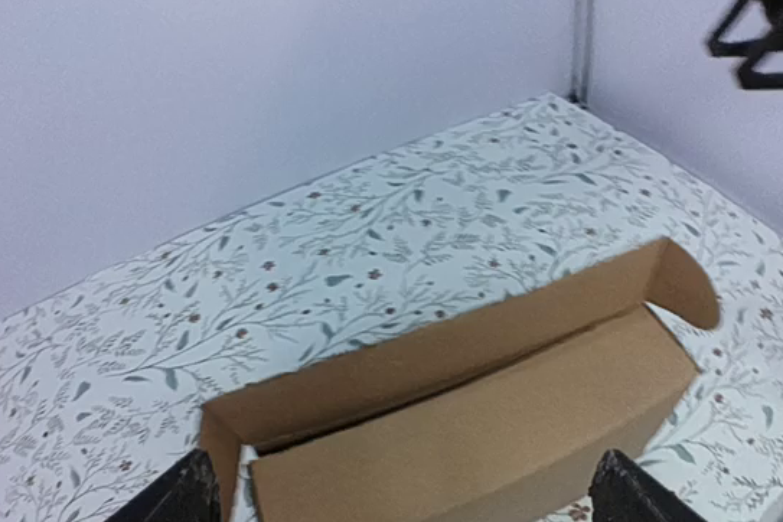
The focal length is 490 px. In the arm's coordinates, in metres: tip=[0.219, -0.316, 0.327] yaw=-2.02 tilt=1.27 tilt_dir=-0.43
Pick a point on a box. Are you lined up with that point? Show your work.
Box: pixel (413, 447)
Spot straight below the gripper: below the picture
Gap right in the picture ≈ -0.005 m
Gap up in the picture ≈ 0.068 m
Picture right, in the arm's axes = (cos(yaw), sin(yaw)) = (cos(-2.02), sin(-2.02)) = (-0.434, -0.901)
Picture up, in the arm's axes = (-sin(yaw), cos(yaw)) = (0.901, -0.434)
Move = gap right × picture right + gap up × picture up = -0.005 × (-0.434, -0.901) + 0.068 × (0.901, -0.434) = (0.063, -0.025) m
New position = tip + move = (0.219, -0.316) + (0.063, -0.025) = (0.282, -0.341) m
Distance to move = √(0.063² + (-0.025)²) = 0.068 m
Lined up (within 0.02 m)? 0.068 ≥ 0.02, so no
